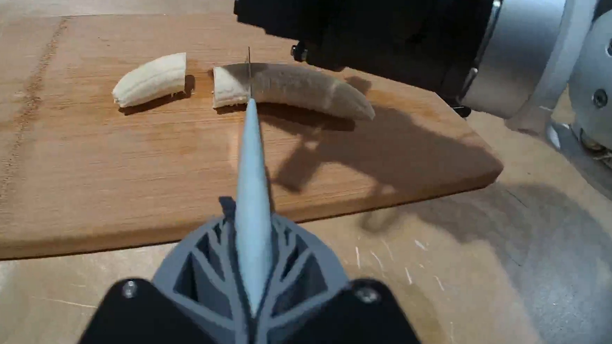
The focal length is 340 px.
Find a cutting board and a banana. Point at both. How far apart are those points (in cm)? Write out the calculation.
Cutting board: at (36, 167), depth ~ 17.6 cm
Banana: at (279, 83), depth ~ 22.2 cm
Offset across the image ~ 14.4 cm
Depth offset = 22.2 - 17.6 = 4.6 cm
Straight-line distance = sqrt(offset across the image**2 + depth offset**2) = sqrt(14.4**2 + 4.6**2) = 15.1 cm
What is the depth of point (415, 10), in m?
0.120
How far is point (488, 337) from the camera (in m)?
0.148
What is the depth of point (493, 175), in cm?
22.6
